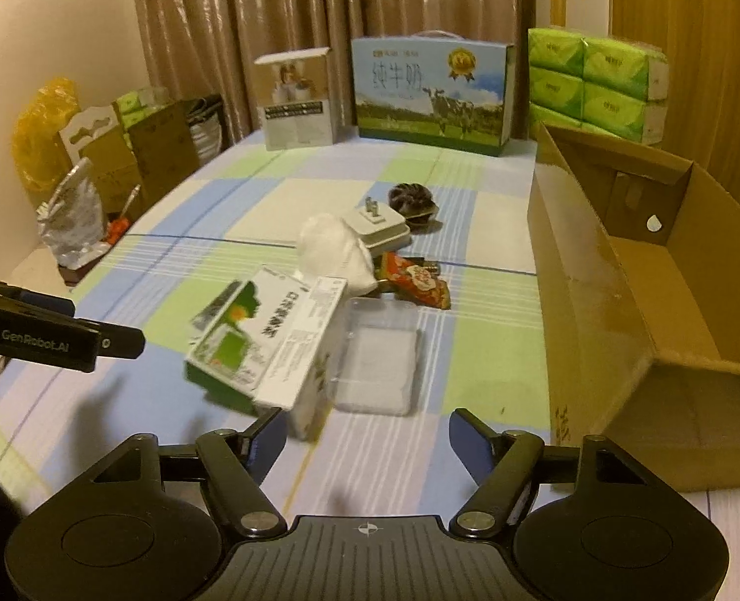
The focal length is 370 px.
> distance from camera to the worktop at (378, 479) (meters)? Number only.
0.203
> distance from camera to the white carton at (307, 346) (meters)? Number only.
0.239
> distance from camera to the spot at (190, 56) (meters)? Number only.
1.357
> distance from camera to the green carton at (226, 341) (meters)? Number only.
0.239
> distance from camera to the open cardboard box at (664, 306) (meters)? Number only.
0.293
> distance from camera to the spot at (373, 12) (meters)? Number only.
1.121
